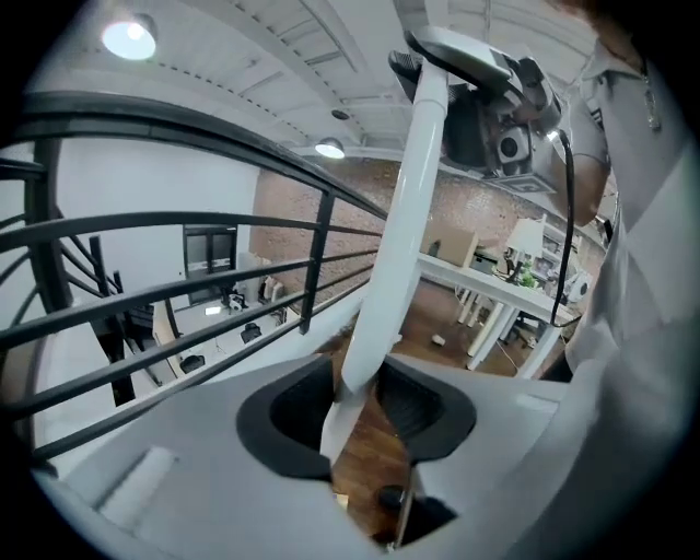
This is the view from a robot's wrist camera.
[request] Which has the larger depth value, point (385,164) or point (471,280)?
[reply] point (385,164)
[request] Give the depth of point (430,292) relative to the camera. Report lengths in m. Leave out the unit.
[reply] 2.96
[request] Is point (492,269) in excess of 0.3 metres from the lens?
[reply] yep
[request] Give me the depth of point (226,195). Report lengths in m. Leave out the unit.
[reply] 4.48
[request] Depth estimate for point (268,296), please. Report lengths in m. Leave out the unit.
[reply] 5.68
